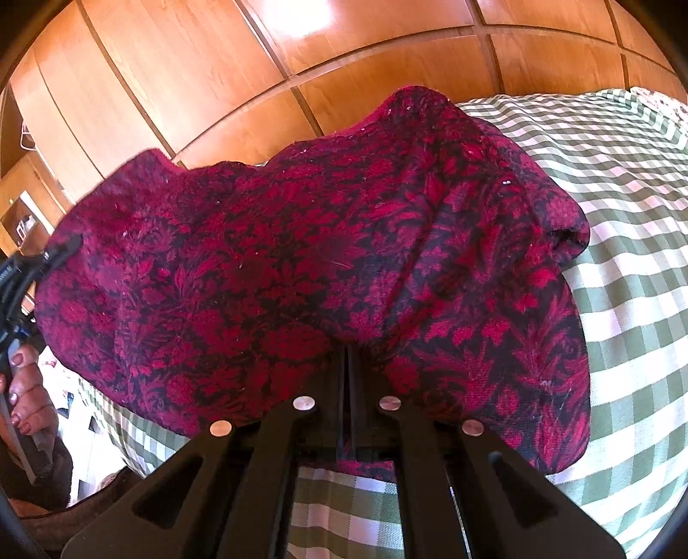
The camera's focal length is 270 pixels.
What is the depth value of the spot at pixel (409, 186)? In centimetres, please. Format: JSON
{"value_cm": 12.6}
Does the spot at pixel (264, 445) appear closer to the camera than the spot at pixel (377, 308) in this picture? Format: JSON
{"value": true}
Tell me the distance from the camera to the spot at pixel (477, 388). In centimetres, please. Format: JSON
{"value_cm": 8.2}
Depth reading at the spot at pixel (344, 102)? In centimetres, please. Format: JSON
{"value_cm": 45.8}
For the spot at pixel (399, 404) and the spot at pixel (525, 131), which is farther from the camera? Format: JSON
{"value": "spot at pixel (525, 131)"}
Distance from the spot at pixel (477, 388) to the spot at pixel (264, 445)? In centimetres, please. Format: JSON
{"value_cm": 7.3}
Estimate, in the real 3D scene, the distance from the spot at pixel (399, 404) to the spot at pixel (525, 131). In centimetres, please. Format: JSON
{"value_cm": 31.6}
